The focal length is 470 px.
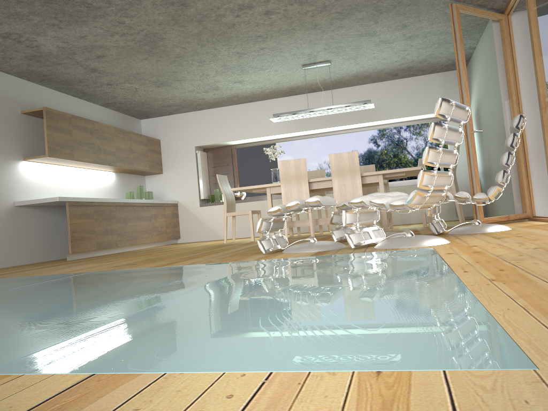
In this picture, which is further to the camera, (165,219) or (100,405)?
(165,219)

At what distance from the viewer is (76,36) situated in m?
5.15

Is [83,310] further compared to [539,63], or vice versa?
[539,63]

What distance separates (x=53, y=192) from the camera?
667 cm

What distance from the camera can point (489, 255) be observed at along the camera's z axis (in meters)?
2.40

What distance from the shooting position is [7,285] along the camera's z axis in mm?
3205

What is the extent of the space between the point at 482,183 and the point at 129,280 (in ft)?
12.7

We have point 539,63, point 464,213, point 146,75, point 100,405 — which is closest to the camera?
point 100,405

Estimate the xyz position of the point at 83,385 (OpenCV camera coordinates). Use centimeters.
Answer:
(-36, 37, 89)

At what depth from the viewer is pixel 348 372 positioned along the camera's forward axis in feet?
2.72

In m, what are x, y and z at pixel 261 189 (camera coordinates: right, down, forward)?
(-0.18, -0.02, 6.66)

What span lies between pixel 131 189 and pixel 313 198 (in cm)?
576

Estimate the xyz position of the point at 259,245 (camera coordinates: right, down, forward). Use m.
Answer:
(-0.12, 0.44, 3.84)

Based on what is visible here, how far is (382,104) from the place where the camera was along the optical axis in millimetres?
8089

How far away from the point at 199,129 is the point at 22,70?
3.45 meters

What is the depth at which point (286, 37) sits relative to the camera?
225 inches

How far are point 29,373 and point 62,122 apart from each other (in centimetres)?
606

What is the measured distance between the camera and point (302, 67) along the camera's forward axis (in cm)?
691

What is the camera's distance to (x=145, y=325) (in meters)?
1.41

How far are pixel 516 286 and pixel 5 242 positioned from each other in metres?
5.89

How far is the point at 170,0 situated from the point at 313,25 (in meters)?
1.71

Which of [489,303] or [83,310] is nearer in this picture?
[489,303]

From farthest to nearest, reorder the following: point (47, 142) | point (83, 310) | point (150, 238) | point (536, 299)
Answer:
point (150, 238), point (47, 142), point (83, 310), point (536, 299)
